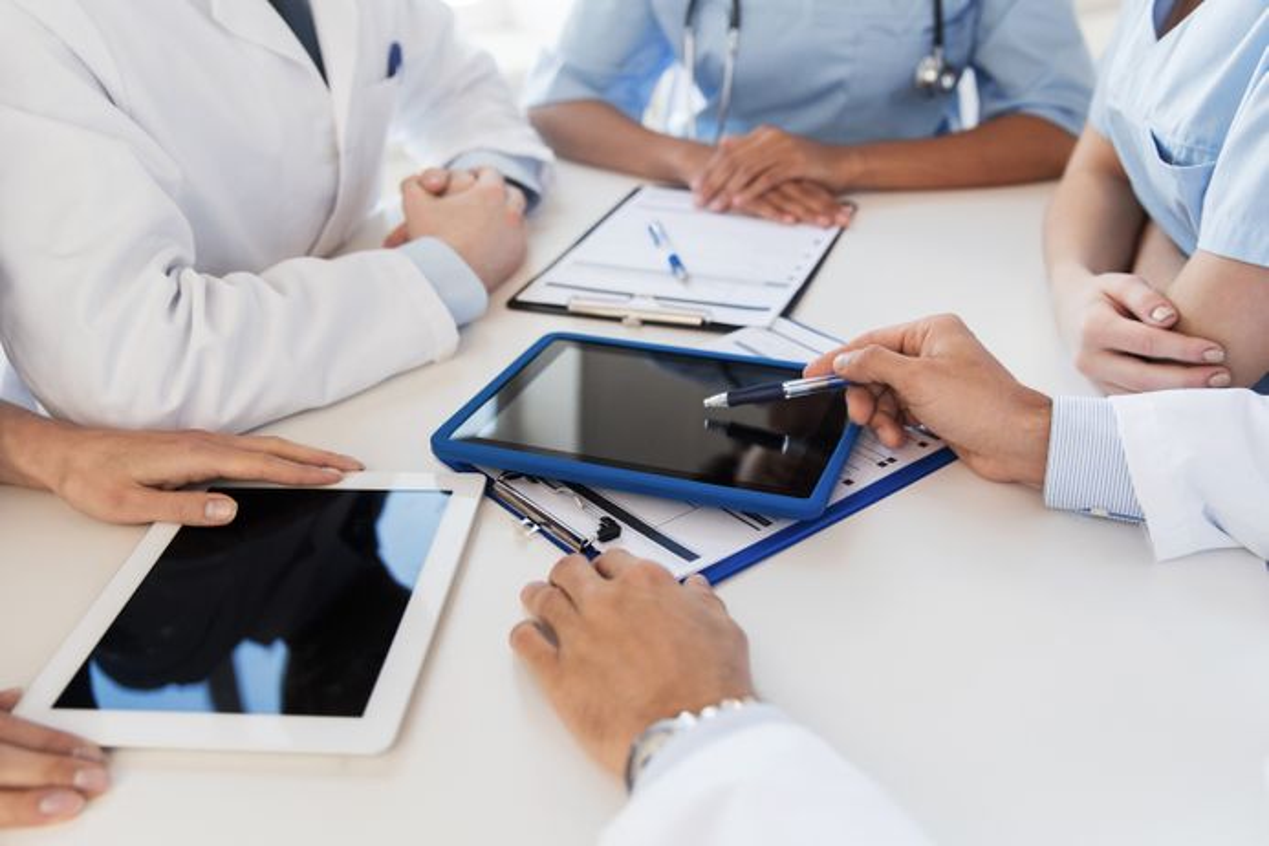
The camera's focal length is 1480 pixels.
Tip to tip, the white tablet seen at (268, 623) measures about 24.5 centimetres.
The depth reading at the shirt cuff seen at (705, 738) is 67.6 centimetres.
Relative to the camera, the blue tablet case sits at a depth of 83.8 centimetres.
